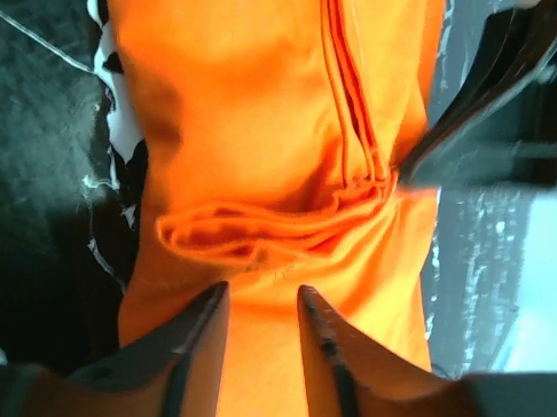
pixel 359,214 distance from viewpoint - 188 mm.
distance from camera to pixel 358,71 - 168 mm.
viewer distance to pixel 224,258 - 139 mm.
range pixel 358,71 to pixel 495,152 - 110 mm.
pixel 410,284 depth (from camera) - 249 mm.
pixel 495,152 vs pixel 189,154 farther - Pixel 495,152.
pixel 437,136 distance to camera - 232 mm.
